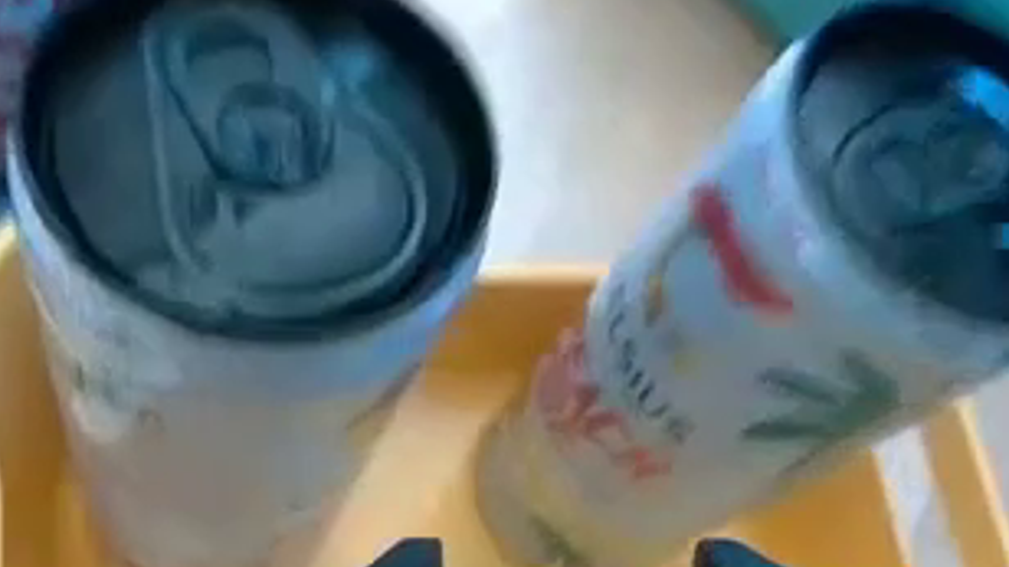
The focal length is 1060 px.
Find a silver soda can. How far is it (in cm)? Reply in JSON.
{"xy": [889, 244], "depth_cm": 14.1}
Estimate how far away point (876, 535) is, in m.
0.247
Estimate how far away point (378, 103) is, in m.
0.126
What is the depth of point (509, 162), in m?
0.325
